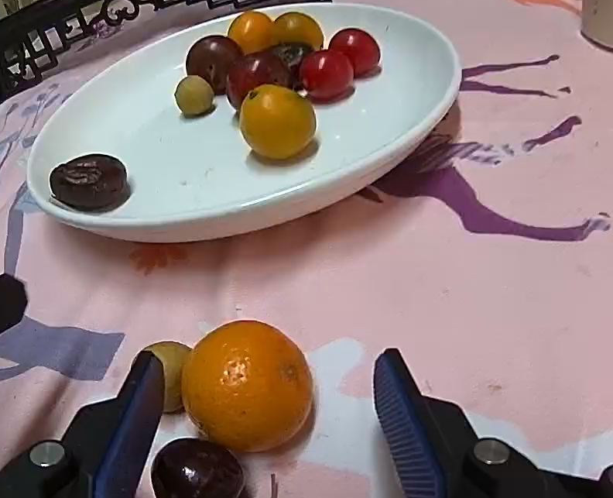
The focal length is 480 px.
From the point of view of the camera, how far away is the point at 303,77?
10.29 inches

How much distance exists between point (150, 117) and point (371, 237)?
0.19m

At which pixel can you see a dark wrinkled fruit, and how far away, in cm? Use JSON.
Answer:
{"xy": [90, 182], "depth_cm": 21.8}

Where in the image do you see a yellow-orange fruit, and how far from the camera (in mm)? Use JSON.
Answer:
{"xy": [277, 120], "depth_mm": 218}

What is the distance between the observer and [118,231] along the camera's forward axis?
0.600ft

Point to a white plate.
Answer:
(380,145)

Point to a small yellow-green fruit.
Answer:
(172, 364)

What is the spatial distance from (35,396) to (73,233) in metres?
0.10

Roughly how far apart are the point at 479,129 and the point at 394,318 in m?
0.12

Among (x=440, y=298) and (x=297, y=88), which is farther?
(x=297, y=88)

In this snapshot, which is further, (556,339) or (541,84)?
(541,84)

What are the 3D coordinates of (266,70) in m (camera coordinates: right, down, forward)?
(-0.021, -0.099, 0.250)

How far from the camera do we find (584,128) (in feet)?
0.73

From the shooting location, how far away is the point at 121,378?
6.79 inches

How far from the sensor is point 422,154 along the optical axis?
232 millimetres

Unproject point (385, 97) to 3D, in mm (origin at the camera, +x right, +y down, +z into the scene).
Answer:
(47, -87, 264)

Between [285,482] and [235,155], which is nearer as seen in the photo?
[285,482]

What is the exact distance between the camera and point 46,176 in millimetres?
236

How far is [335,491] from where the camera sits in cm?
13.3

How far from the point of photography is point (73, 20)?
0.40 meters

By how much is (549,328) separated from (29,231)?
0.894 ft
